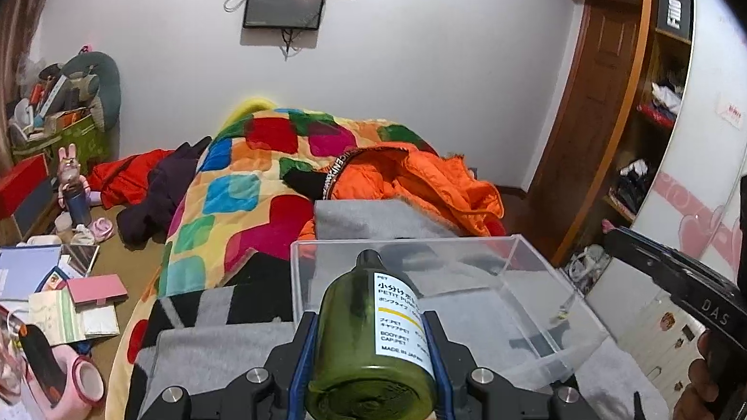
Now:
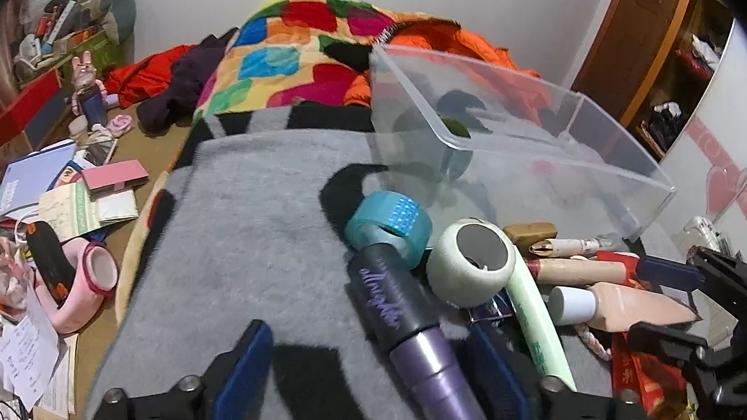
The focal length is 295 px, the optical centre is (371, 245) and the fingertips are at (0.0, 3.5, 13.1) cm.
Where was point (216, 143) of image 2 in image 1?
[171, 334]
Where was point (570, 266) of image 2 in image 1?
out of view
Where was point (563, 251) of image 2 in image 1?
out of view
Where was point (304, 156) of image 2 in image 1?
[238, 354]
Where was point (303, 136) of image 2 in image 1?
[238, 333]
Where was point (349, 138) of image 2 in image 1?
[277, 333]
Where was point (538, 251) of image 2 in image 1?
out of view
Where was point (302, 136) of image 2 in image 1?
[237, 333]
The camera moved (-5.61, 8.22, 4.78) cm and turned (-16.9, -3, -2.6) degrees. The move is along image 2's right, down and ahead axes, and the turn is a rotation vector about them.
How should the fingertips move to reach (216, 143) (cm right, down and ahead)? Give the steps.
Same point in image 1: (171, 334)
Lens distortion: too large to triangulate
Depth by eye: about 18.9 cm
Right of the camera: about -11.5 cm
Down from the camera: about -7.6 cm
Offset = (right, down, depth) - fingertips = (-11.5, -7.6, 18.9) - (0.0, 3.5, 13.1) = (-11.5, -11.1, 5.8) cm
Would the fingertips close on that exact spot? no
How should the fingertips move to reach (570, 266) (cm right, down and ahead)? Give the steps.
Same point in image 1: out of view, so can't triangulate
Depth by eye: about 14.3 cm
Right of the camera: about 11.6 cm
Down from the camera: about 1.2 cm
Offset = (right, down, depth) - fingertips = (11.6, 1.2, 14.3) - (0.0, 3.5, 13.1) = (11.6, -2.3, 1.2) cm
Would the fingertips close on that exact spot? no
